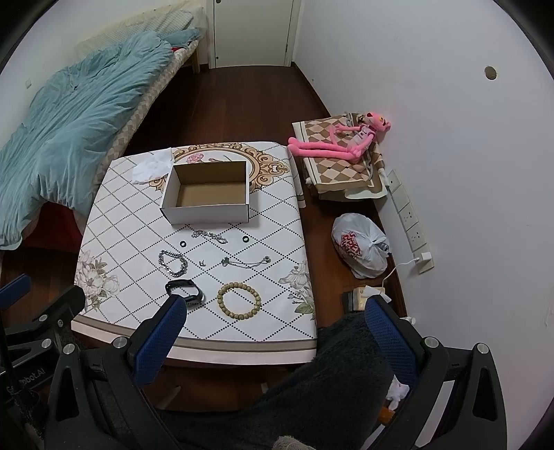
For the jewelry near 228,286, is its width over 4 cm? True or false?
true
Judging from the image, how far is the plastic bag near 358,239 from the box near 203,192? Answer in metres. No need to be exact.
~0.57 m
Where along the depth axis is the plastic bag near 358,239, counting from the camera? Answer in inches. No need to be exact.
~30 in
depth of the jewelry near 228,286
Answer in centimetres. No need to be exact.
~39 cm
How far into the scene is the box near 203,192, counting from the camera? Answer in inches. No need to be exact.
~19 in
